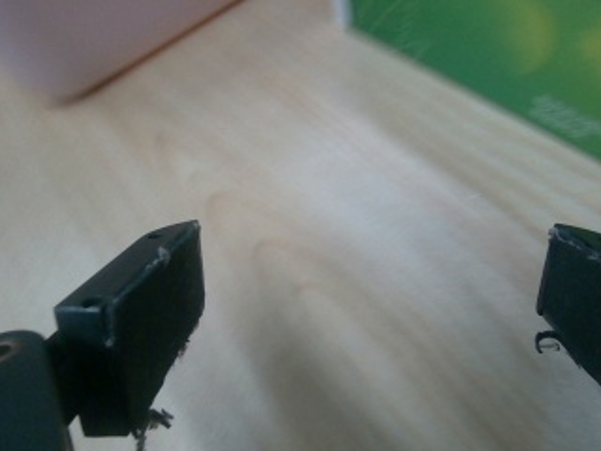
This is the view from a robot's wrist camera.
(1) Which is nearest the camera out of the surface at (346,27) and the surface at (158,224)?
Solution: the surface at (158,224)
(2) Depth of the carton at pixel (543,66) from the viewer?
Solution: roughly 12.3 centimeters
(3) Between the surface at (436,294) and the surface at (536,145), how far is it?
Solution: roughly 6.7 centimeters
